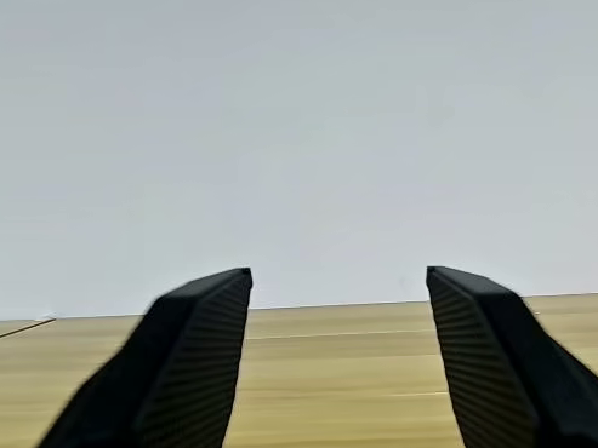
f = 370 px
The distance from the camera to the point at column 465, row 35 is sixty-two centimetres.
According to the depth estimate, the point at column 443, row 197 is sixty-five centimetres from the camera.
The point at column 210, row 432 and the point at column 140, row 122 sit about sixty-six centimetres from each other.
